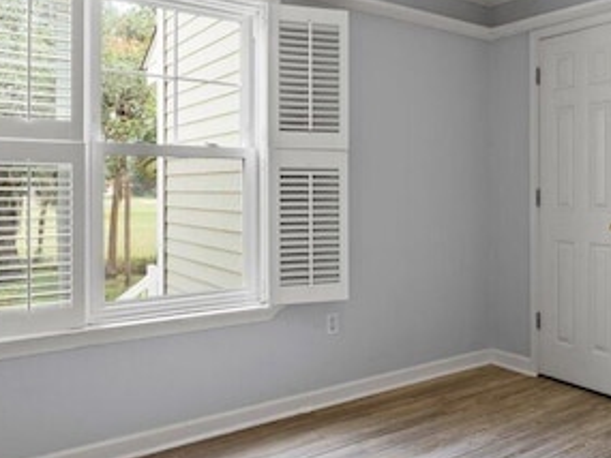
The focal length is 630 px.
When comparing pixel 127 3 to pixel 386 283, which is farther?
pixel 386 283

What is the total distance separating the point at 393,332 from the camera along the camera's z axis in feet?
12.7

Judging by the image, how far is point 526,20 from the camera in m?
3.73

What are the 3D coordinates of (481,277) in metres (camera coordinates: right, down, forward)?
(1.24, 0.33, 4.27)

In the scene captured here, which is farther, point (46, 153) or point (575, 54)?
point (575, 54)

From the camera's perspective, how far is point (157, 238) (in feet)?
10.7

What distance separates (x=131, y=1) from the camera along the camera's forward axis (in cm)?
307

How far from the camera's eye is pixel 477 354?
13.9 ft

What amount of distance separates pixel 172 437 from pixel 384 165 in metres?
1.85

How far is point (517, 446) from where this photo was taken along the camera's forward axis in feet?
9.60

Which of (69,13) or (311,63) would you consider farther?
(311,63)

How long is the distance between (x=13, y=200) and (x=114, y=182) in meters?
0.45

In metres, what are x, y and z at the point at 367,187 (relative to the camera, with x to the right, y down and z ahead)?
(0.39, -0.26, 3.73)

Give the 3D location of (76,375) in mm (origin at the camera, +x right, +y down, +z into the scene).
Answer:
(-963, 627, 3007)

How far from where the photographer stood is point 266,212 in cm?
338

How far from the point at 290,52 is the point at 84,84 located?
1016 mm

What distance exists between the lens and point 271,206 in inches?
133

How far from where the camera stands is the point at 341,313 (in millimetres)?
3689

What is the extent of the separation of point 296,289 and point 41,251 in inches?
47.4

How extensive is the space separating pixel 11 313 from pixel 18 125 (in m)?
0.77

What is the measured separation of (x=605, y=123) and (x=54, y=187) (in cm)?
285
